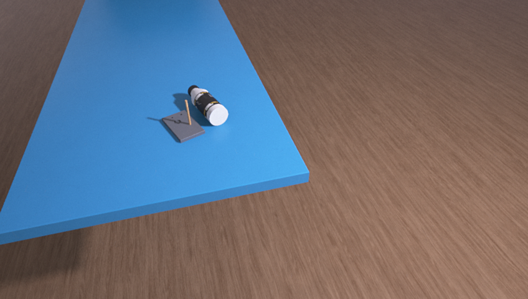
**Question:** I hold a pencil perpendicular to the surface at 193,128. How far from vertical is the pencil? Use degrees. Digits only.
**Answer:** 0

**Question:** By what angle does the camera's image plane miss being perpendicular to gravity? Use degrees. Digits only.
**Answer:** 49

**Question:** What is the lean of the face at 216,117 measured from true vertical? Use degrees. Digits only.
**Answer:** 0

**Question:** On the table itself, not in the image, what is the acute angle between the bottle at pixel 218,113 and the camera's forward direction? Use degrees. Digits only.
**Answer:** 34

